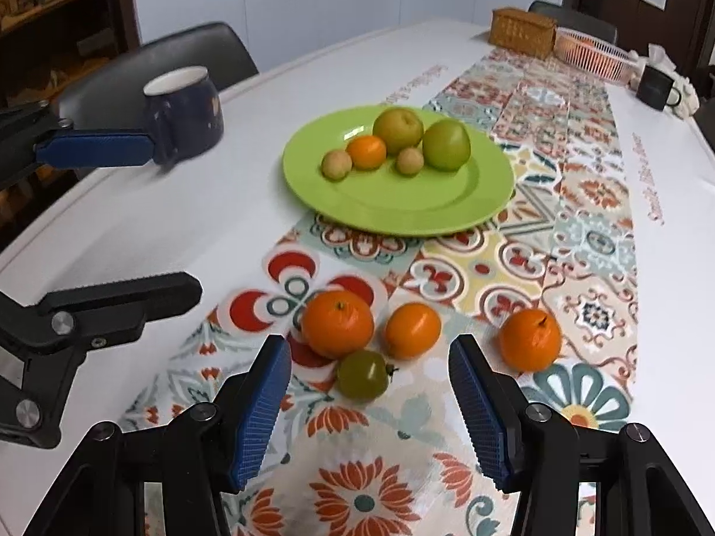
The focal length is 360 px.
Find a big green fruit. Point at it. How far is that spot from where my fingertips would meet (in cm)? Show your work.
Where the fingertips would meet: at (372, 344), depth: about 12.9 cm
Big green fruit: at (447, 147), depth: about 31.5 cm
Forward = object depth - fingertip depth = 31.5 - 12.9 = 18.6 cm
Right of the fingertips: about 6.9 cm
Down from the fingertips: about -12.6 cm
Distance = sqrt(forward^2 + right^2 + down^2) = sqrt(18.6^2 + 6.9^2 + (-12.6)^2) = 23.5 cm
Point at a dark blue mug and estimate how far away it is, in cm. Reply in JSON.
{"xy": [183, 107], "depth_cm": 31.8}
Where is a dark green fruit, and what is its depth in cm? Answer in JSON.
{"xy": [363, 372], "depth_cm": 18.3}
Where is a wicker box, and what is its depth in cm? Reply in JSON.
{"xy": [528, 33], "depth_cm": 71.8}
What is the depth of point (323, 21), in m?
1.282
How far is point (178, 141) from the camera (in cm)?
33.8
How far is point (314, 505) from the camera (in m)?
0.148
